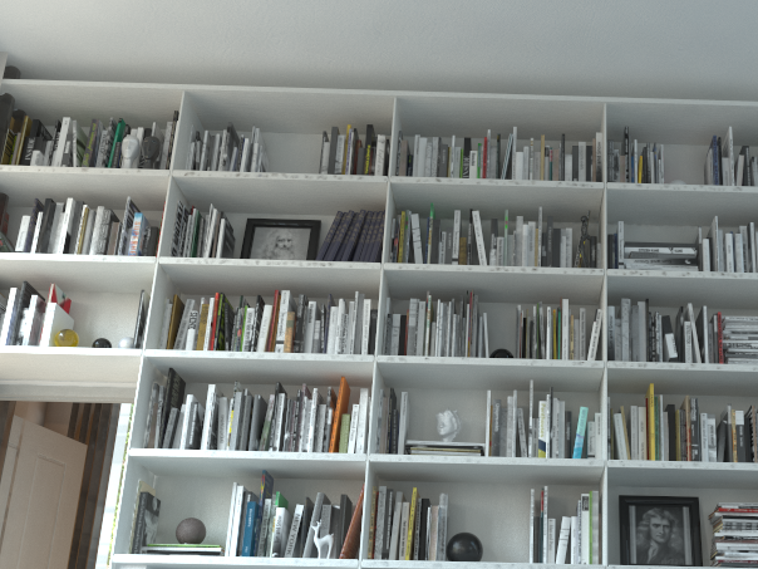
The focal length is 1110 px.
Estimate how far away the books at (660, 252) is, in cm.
445.5
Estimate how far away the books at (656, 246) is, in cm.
446.8
